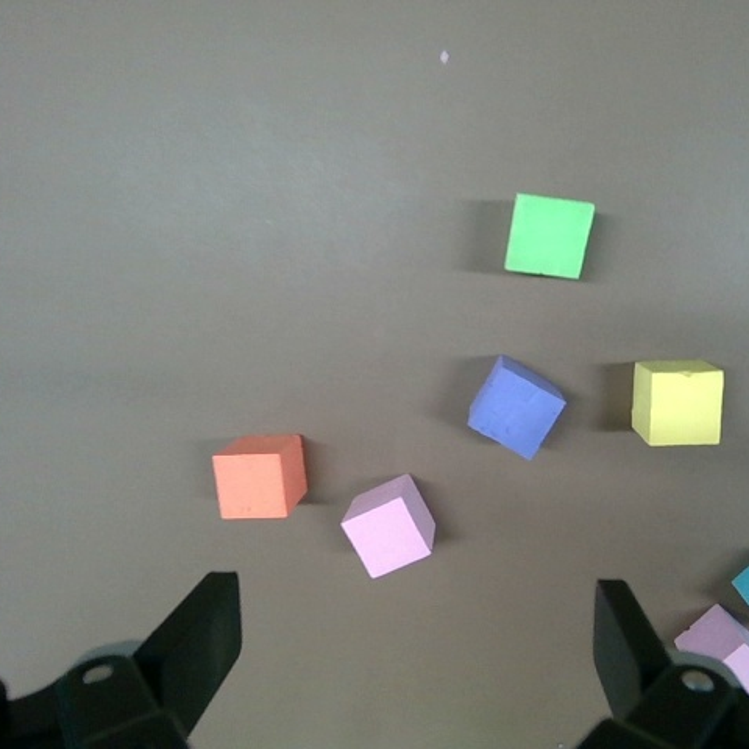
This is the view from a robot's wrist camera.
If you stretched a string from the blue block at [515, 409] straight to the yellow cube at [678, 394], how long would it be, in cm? Roughly 13.5 centimeters in a straight line.
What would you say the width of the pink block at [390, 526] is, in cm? Looks like 7.3 centimeters.
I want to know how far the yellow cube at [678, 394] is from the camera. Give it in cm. I'd say 50.0 centimeters.
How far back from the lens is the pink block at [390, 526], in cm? Close to 53.1 centimeters.
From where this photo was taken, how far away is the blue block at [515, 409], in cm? I'd estimate 50.8 centimeters.
